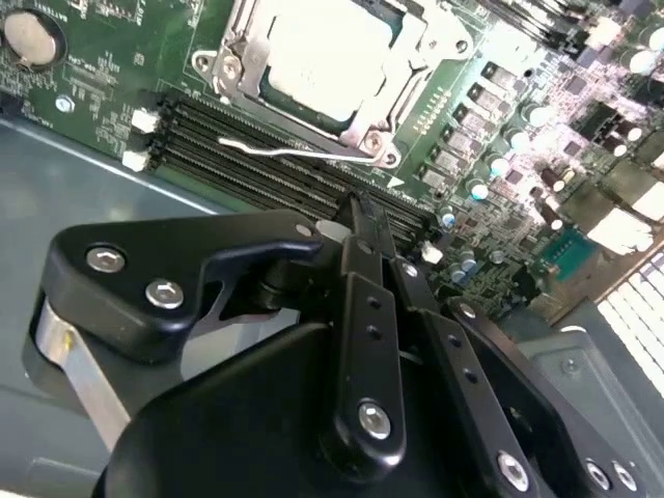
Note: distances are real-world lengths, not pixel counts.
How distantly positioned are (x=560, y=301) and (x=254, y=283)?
0.578 feet

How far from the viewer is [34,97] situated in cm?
18.9

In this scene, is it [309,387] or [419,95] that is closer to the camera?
[309,387]

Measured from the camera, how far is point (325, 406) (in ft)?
0.224

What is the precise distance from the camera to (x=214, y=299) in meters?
0.097

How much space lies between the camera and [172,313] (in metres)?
0.071

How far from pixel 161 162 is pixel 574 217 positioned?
20.3 centimetres

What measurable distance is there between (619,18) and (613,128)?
4.6 centimetres

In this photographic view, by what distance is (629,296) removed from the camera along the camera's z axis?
7.28 inches

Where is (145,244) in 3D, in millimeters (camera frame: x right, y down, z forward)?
(-37, 0, 82)

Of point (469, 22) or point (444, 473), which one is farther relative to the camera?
point (469, 22)

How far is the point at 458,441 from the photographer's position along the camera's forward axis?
72mm

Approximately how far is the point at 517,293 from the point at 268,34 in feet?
0.622

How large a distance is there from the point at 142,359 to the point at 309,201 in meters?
0.148

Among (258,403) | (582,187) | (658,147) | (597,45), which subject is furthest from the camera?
(582,187)

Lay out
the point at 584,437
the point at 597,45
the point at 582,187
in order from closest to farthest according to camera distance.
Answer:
the point at 584,437 < the point at 597,45 < the point at 582,187

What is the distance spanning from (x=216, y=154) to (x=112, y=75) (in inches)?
2.19

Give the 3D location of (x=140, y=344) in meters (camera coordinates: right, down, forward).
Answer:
(-0.033, 0.017, 0.070)

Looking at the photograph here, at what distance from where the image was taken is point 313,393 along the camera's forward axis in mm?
74

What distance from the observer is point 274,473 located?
58 mm

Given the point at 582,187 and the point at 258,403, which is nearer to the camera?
the point at 258,403

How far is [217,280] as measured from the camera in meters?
0.096

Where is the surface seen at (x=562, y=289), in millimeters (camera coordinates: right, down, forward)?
(124, 24, 219)
